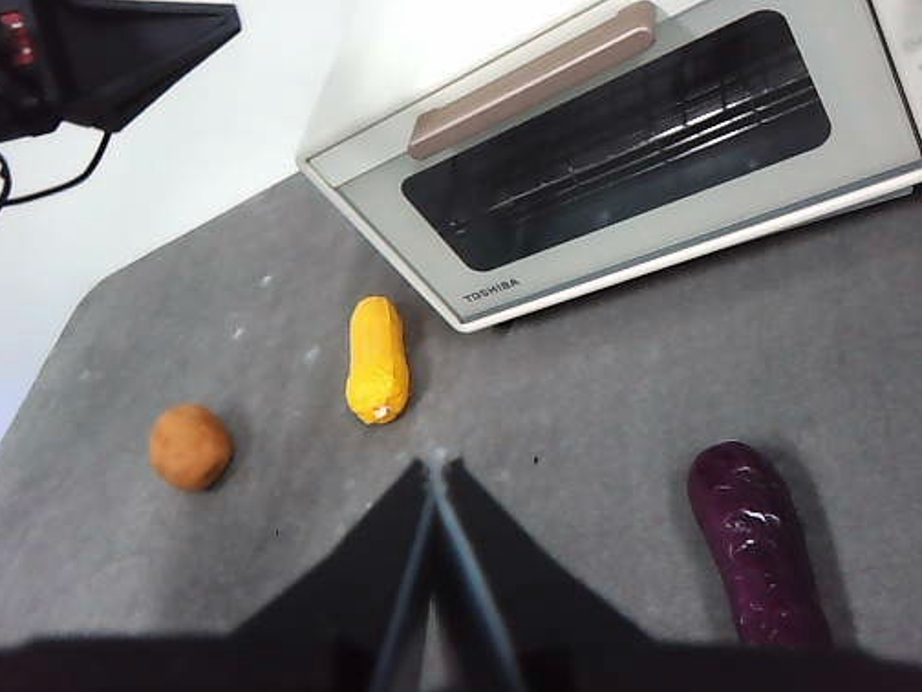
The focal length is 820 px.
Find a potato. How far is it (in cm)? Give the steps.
Pixel: (191, 447)
Edges: (159, 415), (221, 477)
Apparent size = sqrt((221 - 159)^2 + (477 - 415)^2) = 88 px
Actual size: about 7.4 cm
Depth = focal length * actual size / apparent size = 820 * 7.4 / 88 = 69.0 cm
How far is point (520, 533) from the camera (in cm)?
10.1
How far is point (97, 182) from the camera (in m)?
1.051
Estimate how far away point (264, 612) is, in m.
0.083
